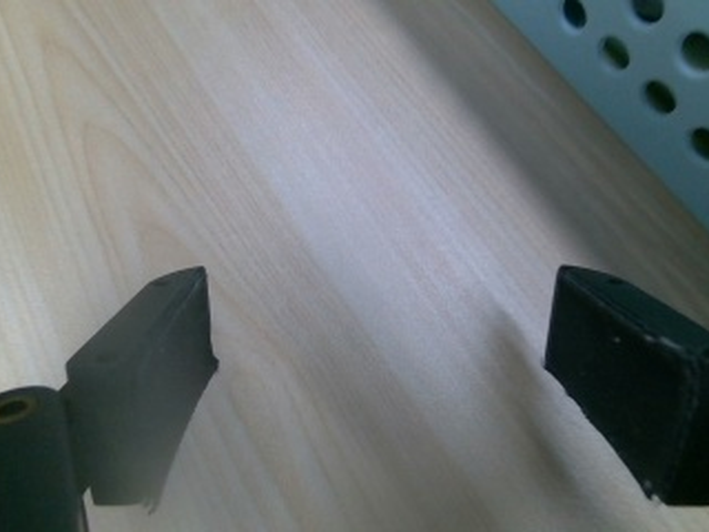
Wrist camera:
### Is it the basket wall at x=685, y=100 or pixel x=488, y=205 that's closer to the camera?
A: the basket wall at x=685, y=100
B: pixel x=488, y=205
A

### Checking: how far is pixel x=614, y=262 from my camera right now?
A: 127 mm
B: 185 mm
A

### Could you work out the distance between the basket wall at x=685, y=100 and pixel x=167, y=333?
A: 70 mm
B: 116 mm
B

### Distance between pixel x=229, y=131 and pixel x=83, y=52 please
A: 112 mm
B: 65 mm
B

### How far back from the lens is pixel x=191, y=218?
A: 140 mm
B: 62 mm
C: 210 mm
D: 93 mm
A

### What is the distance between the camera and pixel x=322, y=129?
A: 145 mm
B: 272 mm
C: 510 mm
A

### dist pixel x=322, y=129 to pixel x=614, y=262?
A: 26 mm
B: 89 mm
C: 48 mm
B

